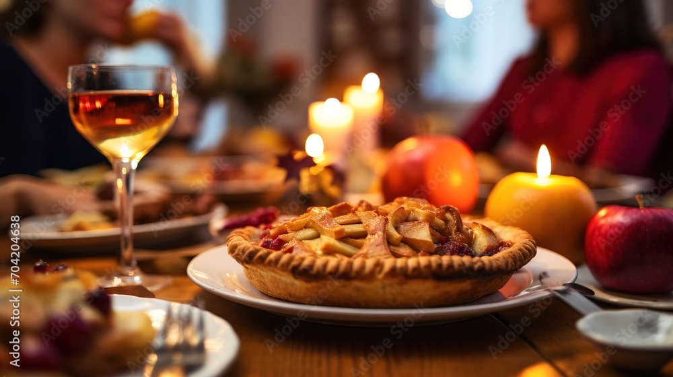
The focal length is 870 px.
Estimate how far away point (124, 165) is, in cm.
70.1
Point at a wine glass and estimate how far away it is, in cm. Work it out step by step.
Pixel: (124, 136)
Endpoints: (120, 66), (134, 284)
Span in the image = √((134 − 120)² + (284 − 66)²) = 218 px
Real span ≈ 16.8 cm
Distance = focal length × real span / span in the image = 870 × 16.8 / 218 = 67.0 cm
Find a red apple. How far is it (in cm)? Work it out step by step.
Pixel: (433, 172)
Endpoints: (388, 165), (478, 178)
Span in the image = √((478 − 388)² + (178 − 165)²) = 91 px
Real span ≈ 9.3 cm
Distance = focal length × real span / span in the image = 870 × 9.3 / 91 = 88.9 cm
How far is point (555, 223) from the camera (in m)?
0.739
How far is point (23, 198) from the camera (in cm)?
90.7
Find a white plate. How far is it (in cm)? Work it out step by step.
Pixel: (243, 293)
Endpoints: (190, 277), (572, 280)
Span in the image = √((572 − 190)² + (280 − 277)²) = 382 px
Real span ≈ 25.7 cm
Distance = focal length × real span / span in the image = 870 × 25.7 / 382 = 58.5 cm
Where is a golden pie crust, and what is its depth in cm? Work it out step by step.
Pixel: (380, 272)
Endpoints: (245, 275), (534, 256)
Span in the image = √((534 − 245)² + (275 − 256)²) = 290 px
Real span ≈ 18.1 cm
Distance = focal length × real span / span in the image = 870 × 18.1 / 290 = 54.3 cm
